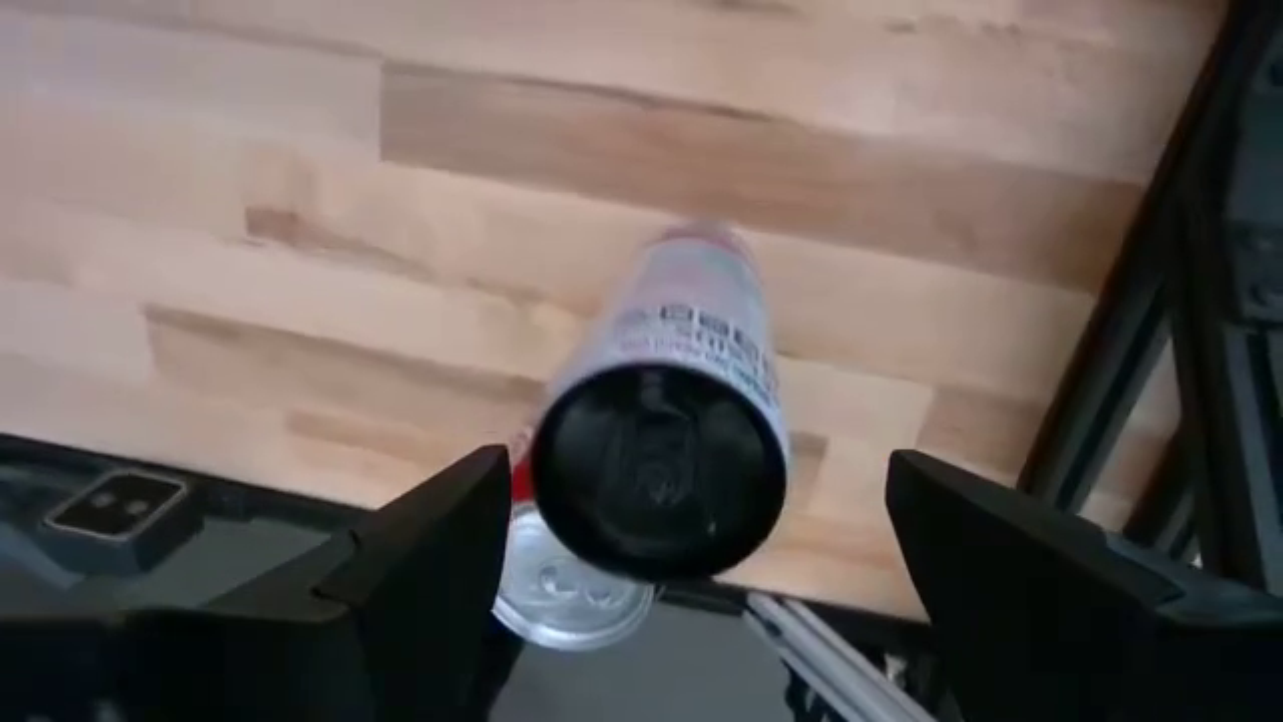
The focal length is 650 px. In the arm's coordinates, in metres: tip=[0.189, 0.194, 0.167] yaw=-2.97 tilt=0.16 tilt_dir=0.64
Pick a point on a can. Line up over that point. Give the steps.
Can: at (672, 410)
Spot straight below the gripper: (726, 399)
Offset right in the picture ≈ -0.012 m
Offset up in the picture ≈ -0.003 m
Picture right, in the arm's axes = (cos(yaw), sin(yaw)) = (cos(-2.97), sin(-2.97)) = (-0.985, -0.171)
Picture up, in the arm's axes = (-sin(yaw), cos(yaw)) = (0.171, -0.985)
Move = offset right × picture right + offset up × picture up = -0.012 × (-0.985, -0.171) + (-0.003) × (0.171, -0.985) = (0.011, 0.005) m
New position = tip + move = (0.189, 0.194) + (0.011, 0.005) = (0.200, 0.199) m
Length of the move = √(0.011² + 0.005²) = 0.012 m
Already lined up (within 0.02 m)? 0.012 < 0.02, so yes
